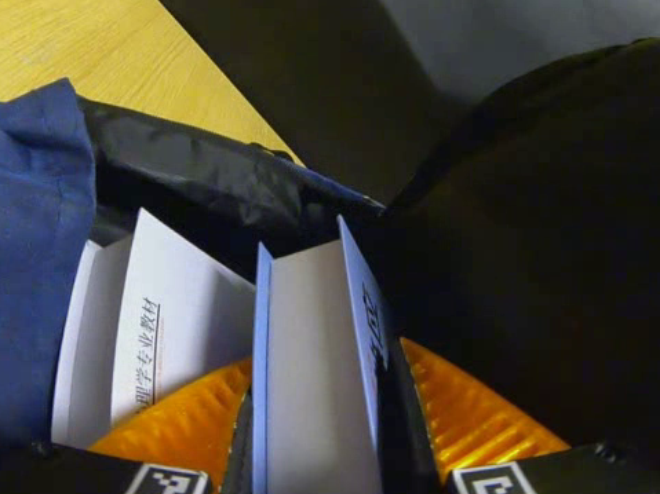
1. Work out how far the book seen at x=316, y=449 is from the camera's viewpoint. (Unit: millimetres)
about 105 mm
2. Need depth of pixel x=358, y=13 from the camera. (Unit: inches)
about 14.8 in
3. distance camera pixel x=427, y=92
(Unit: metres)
about 0.453 m
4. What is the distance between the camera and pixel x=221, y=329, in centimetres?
about 16.1 cm
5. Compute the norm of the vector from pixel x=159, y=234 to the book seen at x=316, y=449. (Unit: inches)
about 4.0 in
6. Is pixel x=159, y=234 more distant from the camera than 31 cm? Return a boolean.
false
